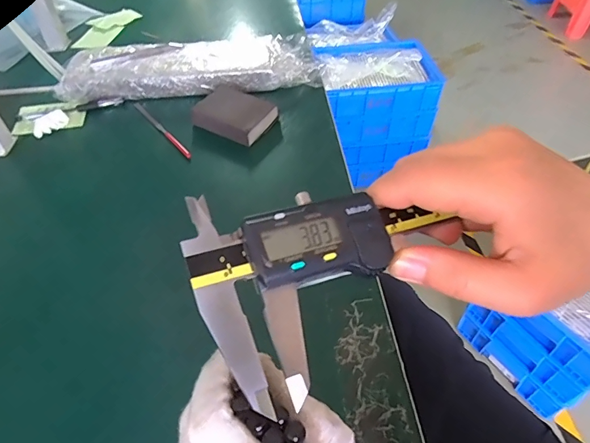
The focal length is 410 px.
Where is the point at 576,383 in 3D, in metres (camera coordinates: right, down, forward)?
(0.574, 0.329, 0.844)

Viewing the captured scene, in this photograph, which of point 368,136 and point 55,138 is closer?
point 55,138

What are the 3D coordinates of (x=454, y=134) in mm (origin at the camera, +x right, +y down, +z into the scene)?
(822, -447, 2140)

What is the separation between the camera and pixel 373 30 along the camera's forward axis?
1.54 m

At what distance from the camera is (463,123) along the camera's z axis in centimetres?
208.7

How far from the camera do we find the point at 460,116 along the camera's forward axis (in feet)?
6.79

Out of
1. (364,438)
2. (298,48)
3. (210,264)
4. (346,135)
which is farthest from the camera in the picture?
(346,135)

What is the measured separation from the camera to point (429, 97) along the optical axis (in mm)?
1263

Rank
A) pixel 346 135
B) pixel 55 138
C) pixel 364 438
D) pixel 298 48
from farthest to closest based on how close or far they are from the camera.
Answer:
pixel 346 135 → pixel 298 48 → pixel 55 138 → pixel 364 438

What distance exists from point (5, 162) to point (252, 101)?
12.95 inches

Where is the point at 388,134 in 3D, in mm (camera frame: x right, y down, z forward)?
(297, -275, 1308)

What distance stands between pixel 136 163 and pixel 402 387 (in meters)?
0.48

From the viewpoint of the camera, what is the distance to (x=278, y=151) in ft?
1.76

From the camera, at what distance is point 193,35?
1471 millimetres

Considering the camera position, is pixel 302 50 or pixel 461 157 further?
pixel 302 50

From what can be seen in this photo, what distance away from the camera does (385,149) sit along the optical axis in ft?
4.34

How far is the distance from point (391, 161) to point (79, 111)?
0.98 metres

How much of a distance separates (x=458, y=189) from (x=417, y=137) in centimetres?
125.2

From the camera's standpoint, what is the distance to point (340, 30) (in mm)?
1519

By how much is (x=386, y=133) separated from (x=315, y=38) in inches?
20.84

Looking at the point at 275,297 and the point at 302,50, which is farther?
the point at 302,50

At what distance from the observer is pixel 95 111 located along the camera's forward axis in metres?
0.58

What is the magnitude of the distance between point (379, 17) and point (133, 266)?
130.9 centimetres
